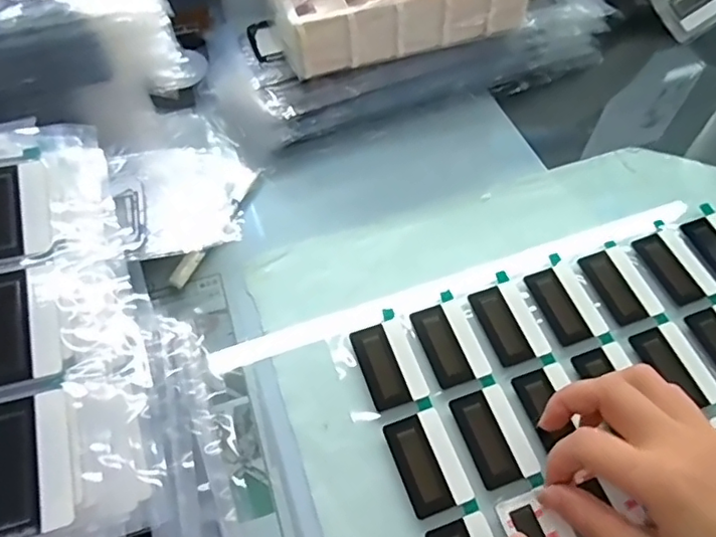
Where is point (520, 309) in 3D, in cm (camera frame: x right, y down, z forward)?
(10.5, 2.6, 37.9)

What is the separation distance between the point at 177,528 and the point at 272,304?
155mm

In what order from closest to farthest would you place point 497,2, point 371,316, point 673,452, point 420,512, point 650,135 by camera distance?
point 673,452
point 420,512
point 371,316
point 497,2
point 650,135

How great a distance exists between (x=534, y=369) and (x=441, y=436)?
7.3 centimetres

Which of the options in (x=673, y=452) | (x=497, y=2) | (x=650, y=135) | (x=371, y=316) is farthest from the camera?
(x=650, y=135)

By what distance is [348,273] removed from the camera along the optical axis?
40.1 cm

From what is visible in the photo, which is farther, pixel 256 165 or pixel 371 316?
pixel 256 165

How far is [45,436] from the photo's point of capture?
232 mm

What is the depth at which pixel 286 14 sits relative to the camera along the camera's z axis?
1.307 feet

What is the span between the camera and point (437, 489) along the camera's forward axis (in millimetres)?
322

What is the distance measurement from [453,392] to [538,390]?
51 millimetres

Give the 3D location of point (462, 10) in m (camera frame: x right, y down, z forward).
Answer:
(0.075, -0.186, 0.422)

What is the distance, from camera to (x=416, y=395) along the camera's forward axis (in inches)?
13.78

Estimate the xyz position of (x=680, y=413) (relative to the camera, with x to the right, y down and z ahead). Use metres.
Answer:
(0.163, 0.074, 0.295)

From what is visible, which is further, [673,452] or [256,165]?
[256,165]

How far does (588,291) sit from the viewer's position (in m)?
0.386

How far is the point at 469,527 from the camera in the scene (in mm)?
313

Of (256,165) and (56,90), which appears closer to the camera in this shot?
(56,90)

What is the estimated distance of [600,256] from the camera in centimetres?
39.9

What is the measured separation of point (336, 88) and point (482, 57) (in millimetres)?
124

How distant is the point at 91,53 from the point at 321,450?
0.287m

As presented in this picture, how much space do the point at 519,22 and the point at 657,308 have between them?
0.236 metres

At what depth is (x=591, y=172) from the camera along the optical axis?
444 millimetres
